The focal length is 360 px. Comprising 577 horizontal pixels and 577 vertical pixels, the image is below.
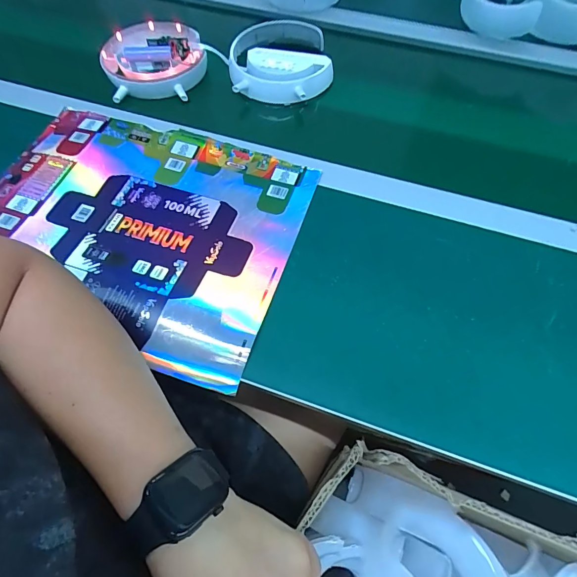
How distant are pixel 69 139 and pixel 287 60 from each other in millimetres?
316

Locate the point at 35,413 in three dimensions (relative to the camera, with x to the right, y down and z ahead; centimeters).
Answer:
(-16.7, 8.3, 23.9)

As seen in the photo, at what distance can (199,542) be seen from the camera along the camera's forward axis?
8.10 inches

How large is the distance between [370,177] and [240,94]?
0.786 ft

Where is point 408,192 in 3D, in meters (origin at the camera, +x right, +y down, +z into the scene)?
(0.141, -0.112, 0.424)

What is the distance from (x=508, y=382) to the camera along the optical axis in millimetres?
337

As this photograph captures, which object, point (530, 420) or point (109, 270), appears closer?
point (530, 420)

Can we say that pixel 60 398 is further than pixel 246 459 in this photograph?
No

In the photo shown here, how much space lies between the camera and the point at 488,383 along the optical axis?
33.6cm

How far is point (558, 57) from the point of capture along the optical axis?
1.891 feet

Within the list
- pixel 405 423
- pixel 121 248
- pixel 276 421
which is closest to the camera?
pixel 405 423

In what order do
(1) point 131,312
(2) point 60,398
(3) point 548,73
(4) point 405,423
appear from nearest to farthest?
(2) point 60,398 → (4) point 405,423 → (1) point 131,312 → (3) point 548,73

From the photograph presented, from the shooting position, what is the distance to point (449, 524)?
41.3 cm

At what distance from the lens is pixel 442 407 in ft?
1.067

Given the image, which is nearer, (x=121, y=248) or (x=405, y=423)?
(x=405, y=423)

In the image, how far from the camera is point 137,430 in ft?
0.755

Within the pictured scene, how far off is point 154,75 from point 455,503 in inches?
24.74

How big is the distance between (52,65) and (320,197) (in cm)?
68.3

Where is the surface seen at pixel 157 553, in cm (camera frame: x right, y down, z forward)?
(-7.4, 14.9, 20.2)

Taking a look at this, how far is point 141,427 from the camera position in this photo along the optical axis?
9.19 inches

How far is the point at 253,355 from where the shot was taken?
0.340 metres

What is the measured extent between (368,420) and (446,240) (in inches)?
8.45

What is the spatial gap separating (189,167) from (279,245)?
0.161 m
